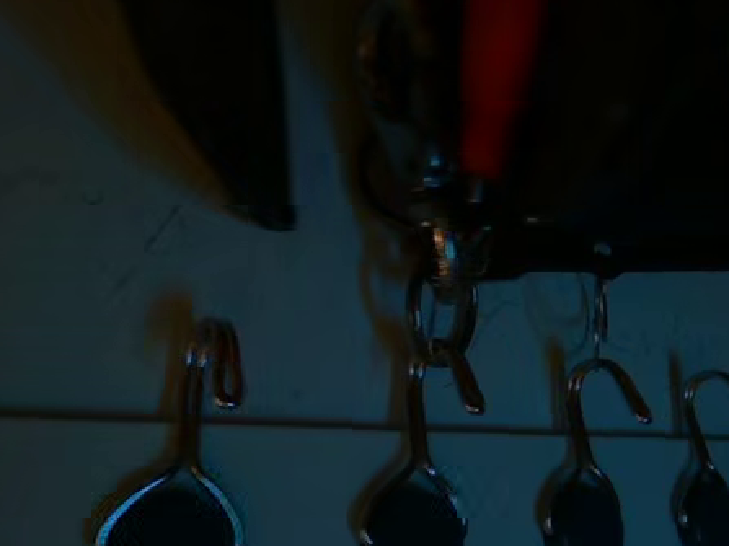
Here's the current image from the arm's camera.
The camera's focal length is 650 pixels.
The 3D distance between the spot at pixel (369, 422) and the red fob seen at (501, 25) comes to 2.7 inches.
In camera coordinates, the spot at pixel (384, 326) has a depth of 4.6 inches.
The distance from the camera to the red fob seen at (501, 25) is 2.9 inches.
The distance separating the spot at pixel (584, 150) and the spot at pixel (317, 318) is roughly 2.0 inches.
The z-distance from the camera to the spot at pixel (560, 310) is 5.5 inches.
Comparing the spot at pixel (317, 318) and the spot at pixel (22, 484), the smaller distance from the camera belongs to the spot at pixel (22, 484).
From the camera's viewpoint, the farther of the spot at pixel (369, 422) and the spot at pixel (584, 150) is the spot at pixel (369, 422).
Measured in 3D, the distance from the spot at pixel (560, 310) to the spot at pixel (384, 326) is 1.8 inches.
